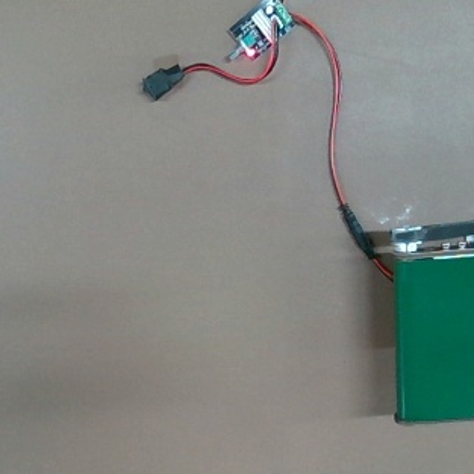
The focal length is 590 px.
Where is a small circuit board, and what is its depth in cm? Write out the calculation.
Location: (268, 21)
Opposite edges: (227, 57), (284, 8)
Apparent size = √((284 - 227)² + (57 - 8)²) = 75 px
Real size ≈ 6.5 cm
Depth = focal length × real size / apparent size = 590 × 6.5 / 75 = 51.1 cm
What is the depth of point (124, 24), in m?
0.54
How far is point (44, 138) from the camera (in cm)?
55.8
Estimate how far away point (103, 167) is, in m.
0.56
